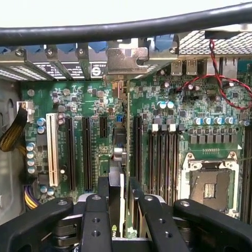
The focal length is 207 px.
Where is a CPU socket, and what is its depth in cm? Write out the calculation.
Position in the image: (209, 186)
Endpoints: (180, 184), (238, 184)
Apparent span = 238 - 180 = 58 px
Real span ≈ 7.8 cm
Depth = focal length × real span / apparent span = 207 × 7.8 / 58 = 27.8 cm
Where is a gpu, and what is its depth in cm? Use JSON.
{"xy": [116, 176], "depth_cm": 14.4}
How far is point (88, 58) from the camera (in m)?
0.138
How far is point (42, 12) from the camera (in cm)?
9.1
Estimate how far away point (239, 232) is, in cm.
7.9
